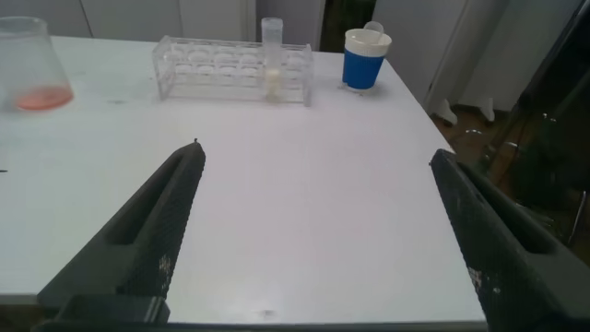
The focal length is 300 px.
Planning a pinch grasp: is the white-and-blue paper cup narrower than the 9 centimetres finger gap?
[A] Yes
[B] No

[A]

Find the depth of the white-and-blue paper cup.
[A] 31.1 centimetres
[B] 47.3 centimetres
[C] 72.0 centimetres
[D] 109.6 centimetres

[B]

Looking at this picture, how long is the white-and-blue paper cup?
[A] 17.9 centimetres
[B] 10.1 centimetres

[B]

